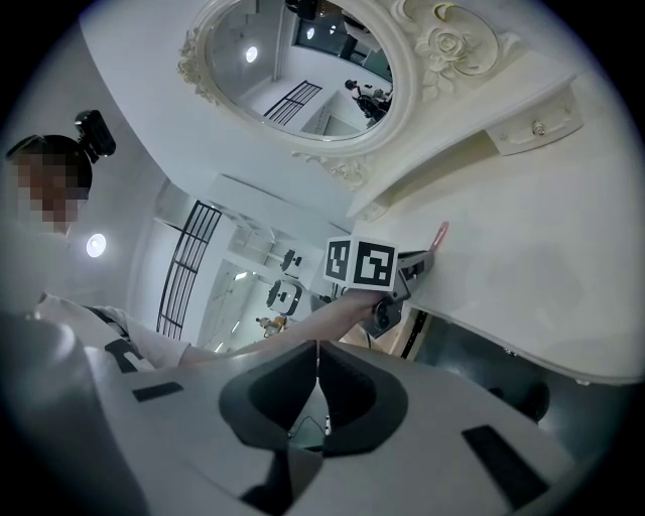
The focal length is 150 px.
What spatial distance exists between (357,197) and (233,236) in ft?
10.696

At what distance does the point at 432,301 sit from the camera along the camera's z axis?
0.725 feet

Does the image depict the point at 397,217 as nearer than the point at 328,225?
Yes

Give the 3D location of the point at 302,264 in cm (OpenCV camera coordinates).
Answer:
(-28.6, -0.4, 257.1)

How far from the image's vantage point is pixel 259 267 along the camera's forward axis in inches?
125.85

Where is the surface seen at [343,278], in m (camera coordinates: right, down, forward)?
(0.029, 0.017, 0.189)

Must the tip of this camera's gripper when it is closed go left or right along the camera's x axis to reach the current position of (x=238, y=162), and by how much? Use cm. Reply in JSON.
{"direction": "left", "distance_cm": 52.8}

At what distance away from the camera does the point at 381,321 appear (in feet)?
0.763

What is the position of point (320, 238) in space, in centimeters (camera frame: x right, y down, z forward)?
(1.1, -22.5, 127.7)

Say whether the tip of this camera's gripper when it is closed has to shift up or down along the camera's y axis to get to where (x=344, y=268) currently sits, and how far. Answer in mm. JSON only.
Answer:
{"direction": "up", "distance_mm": 48}

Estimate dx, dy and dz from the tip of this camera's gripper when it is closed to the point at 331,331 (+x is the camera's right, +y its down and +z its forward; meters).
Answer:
(0.023, 0.042, 0.102)

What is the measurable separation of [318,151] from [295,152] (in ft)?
0.351

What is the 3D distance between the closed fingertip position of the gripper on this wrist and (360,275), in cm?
10.2

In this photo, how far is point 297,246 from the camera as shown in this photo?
6.349 feet

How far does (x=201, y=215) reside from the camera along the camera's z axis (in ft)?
10.169

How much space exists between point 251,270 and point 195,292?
1.511 metres

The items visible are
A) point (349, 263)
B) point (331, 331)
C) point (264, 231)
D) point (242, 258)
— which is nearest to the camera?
point (349, 263)

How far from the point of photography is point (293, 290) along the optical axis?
8.459 feet

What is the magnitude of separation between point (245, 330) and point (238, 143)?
5.208 meters

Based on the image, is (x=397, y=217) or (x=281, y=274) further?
(x=281, y=274)

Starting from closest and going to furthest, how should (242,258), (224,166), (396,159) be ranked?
(396,159) < (224,166) < (242,258)

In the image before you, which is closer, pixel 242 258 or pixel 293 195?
pixel 293 195

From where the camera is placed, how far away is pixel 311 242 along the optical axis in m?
1.263

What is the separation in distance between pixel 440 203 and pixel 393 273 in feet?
0.818

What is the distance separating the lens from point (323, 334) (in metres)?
0.205

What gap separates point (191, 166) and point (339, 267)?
6.075 feet

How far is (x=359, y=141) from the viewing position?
380 millimetres
